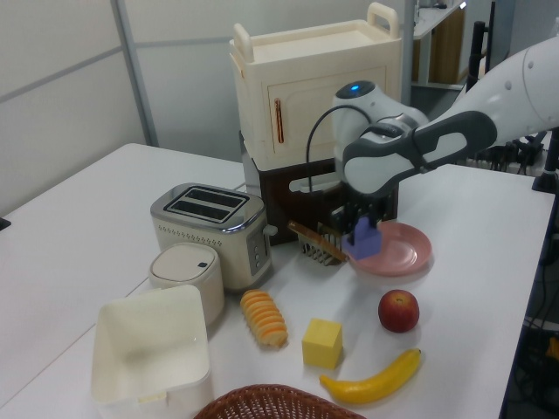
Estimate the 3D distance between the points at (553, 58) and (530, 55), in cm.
3.4
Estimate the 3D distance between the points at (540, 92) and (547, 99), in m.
0.012
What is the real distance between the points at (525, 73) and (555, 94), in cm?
4.5
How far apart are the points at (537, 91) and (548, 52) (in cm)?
4.6
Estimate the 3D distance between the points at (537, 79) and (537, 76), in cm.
0.4
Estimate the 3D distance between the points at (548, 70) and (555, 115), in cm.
5.8
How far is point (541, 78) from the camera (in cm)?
64.3
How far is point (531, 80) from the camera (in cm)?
65.3
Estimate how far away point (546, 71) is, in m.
0.638
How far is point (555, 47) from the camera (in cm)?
63.7
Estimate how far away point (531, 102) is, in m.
0.661
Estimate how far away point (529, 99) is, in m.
0.661
